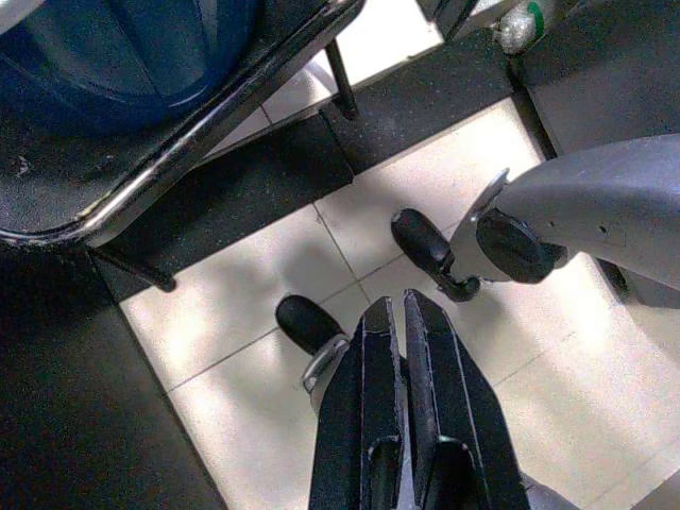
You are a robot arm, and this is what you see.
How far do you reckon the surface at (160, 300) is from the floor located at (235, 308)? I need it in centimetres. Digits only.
11.1
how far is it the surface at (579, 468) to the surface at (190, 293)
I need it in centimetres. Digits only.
72.5
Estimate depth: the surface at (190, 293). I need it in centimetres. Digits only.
65.7
